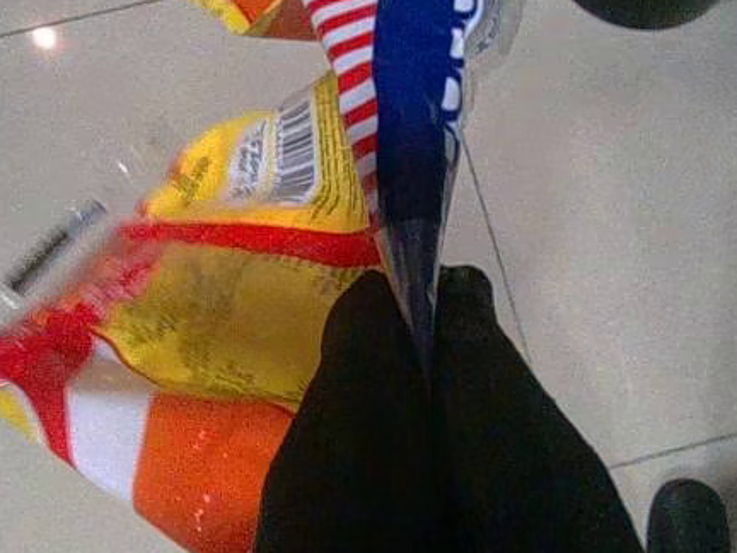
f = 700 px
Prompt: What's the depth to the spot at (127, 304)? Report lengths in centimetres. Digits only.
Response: 14.6

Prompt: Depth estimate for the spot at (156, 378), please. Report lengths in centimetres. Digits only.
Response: 12.6

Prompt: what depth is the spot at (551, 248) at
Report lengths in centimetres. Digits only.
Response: 66.3

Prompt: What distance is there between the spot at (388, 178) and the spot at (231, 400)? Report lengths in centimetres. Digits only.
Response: 5.3

